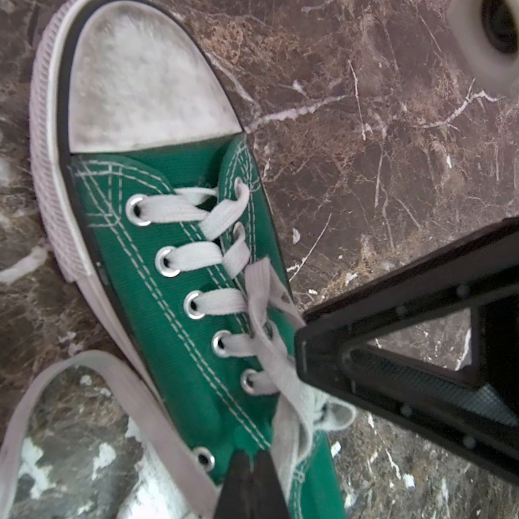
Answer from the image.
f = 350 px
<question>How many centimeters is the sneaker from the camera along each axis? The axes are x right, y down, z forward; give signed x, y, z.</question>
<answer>(-3.2, -2.5, 11.5)</answer>
